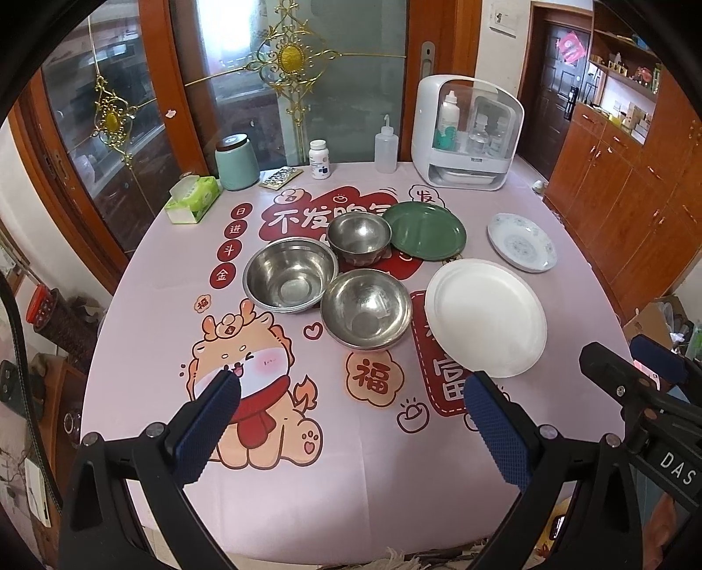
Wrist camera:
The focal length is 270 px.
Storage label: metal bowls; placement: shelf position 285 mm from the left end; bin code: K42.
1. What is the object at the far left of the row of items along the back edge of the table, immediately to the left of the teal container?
A green pack of tissues.
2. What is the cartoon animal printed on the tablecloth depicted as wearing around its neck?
The cartoon animal is depicted wearing a red scarf around its neck.
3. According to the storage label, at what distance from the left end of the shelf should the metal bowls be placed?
The metal bowls should be placed 285 mm from the left end of the shelf.
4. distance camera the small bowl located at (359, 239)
47.7 cm
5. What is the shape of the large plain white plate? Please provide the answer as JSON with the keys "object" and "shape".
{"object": "large plain white plate", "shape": "round"}
